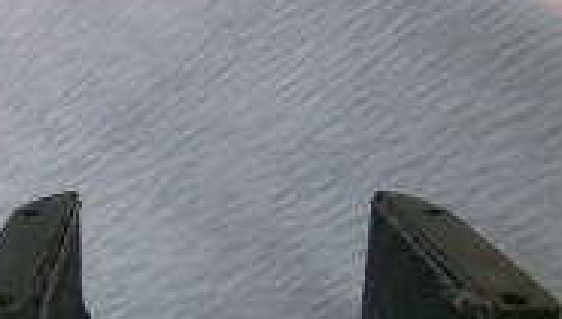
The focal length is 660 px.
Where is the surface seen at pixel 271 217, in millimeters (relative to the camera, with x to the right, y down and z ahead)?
(-3, 14, 166)

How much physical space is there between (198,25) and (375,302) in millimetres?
125

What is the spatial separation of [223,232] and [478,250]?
3.45 inches

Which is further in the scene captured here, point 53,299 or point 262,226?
point 262,226

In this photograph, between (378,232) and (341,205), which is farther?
(341,205)

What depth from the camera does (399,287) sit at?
9.4 centimetres

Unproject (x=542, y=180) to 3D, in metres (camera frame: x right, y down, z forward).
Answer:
(0.058, 0.005, 0.162)

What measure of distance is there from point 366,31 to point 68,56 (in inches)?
3.60

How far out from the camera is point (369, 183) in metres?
0.17

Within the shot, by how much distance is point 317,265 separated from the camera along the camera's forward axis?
6.20 inches

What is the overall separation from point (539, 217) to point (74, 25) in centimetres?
14.7

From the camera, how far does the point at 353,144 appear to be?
0.17 meters

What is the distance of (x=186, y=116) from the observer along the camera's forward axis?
0.611 ft

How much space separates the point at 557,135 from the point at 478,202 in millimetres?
25

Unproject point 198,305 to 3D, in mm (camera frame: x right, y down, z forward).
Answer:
(-20, 35, 155)

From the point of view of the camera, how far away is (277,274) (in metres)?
0.16

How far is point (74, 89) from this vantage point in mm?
197

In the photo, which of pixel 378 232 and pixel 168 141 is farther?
pixel 168 141

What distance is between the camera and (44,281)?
0.247 feet

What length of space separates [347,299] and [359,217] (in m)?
0.02

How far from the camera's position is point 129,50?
203 mm
